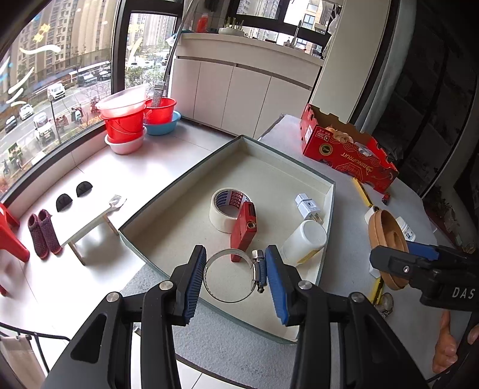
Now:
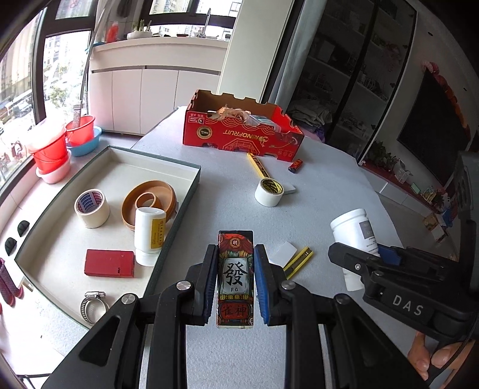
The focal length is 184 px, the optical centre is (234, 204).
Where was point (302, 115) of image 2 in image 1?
hidden
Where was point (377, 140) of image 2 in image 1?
[437, 183]
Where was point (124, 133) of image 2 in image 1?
[203, 124]
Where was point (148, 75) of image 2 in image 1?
[238, 74]
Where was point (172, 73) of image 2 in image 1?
[264, 77]
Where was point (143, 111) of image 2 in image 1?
[227, 108]
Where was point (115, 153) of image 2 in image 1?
[247, 144]
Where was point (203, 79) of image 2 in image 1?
[294, 91]
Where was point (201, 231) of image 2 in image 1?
[335, 241]
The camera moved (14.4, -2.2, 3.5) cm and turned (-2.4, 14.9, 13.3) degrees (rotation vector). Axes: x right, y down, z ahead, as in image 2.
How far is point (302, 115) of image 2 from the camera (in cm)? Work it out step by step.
Match in image 1: hidden, so can't triangulate
Depth by eye ≈ 106.6 cm
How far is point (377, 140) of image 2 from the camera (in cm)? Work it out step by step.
Match in image 1: (437, 183)
Lens distortion: too large to triangulate
Depth by eye ≈ 140.3 cm
